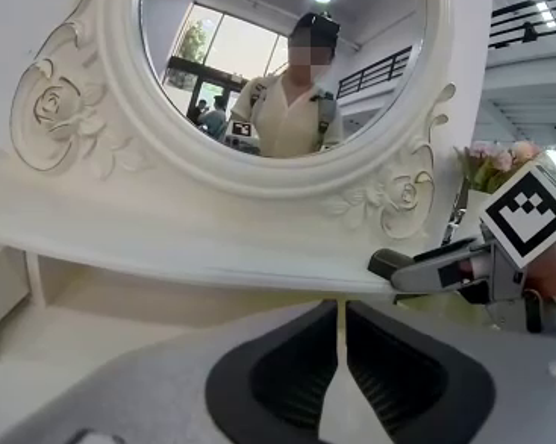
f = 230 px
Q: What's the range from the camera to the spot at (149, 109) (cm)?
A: Roughly 23.5 cm.
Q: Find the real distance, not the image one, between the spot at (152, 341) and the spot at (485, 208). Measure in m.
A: approx 0.330 m
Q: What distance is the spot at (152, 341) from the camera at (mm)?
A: Roughly 215 mm from the viewpoint.
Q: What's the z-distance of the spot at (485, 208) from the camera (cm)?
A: About 13.9 cm from the camera.
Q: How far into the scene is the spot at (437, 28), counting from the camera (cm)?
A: I'd say 24.4 cm.
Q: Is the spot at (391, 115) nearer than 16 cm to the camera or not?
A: No.
